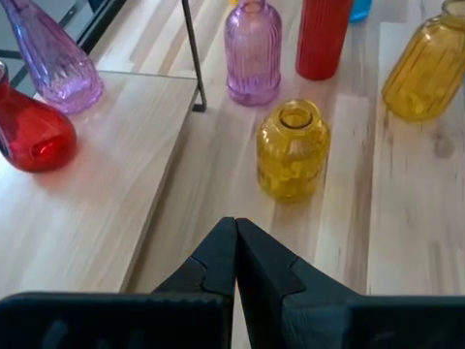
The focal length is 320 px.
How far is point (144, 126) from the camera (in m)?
0.327
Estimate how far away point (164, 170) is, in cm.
29.7
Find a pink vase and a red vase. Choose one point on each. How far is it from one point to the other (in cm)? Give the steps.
Pink vase: pixel (52, 58), depth ≈ 30.7 cm
Red vase: pixel (19, 122), depth ≈ 26.8 cm
Difference across the image ≈ 7.0 cm
Depth difference = 30.7 - 26.8 = 3.9 cm
Distance = √(difference across the image² + depth difference²) = √(7.0² + 3.9²) = 8.0 cm
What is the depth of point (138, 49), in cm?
46.8
